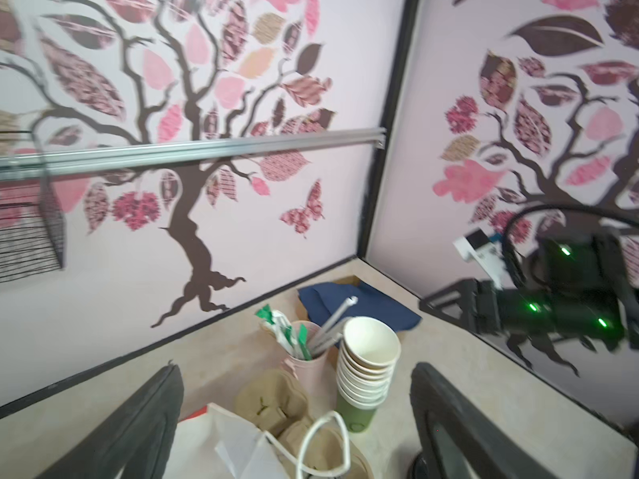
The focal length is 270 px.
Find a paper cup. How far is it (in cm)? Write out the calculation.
Location: (370, 340)
Edges: (344, 343), (399, 343)
Size in the image = 399 - 344 = 55 px
Real size: about 8.9 cm
Distance = focal length * real size / size in the image = 270 * 8.9 / 55 = 43.7 cm
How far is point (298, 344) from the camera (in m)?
0.44
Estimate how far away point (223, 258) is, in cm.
71.5
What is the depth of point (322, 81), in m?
0.68
